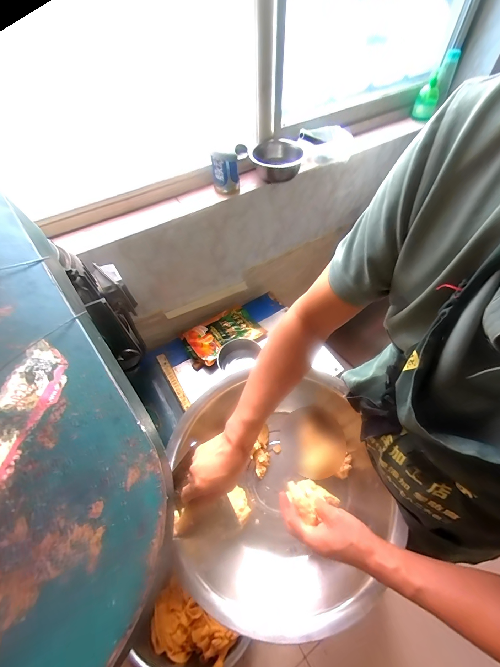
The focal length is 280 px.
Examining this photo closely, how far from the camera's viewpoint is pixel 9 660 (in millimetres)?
188

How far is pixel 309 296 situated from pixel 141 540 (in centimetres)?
33.9

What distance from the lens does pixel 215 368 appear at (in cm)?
104.4

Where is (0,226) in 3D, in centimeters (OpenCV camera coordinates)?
(-40.4, -17.2, 48.6)

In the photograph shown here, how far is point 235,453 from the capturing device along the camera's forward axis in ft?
1.388

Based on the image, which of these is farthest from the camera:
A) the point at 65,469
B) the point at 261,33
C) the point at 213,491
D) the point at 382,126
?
the point at 382,126

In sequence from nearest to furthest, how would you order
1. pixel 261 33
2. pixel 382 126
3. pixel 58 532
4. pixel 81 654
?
pixel 81 654 → pixel 58 532 → pixel 261 33 → pixel 382 126

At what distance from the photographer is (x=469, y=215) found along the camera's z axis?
22.1 centimetres

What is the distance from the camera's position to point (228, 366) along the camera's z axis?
103.7cm

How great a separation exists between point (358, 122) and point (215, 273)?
791 mm

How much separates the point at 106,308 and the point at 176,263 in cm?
43.8

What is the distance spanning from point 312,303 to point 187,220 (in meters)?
0.640

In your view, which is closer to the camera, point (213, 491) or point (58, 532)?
point (58, 532)

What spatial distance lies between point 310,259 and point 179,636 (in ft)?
4.804

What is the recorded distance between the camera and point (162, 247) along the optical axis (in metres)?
0.916

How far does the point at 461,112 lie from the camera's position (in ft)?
0.739

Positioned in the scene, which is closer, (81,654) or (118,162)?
(81,654)

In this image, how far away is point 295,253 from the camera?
4.007 feet

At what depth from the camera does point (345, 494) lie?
616 millimetres

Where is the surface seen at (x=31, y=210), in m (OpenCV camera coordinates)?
(-0.561, -0.314, 0.770)

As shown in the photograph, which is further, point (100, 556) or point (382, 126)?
point (382, 126)

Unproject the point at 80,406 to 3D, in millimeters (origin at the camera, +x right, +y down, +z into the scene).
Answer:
(-180, 79, 303)

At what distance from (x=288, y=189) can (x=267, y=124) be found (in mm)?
196
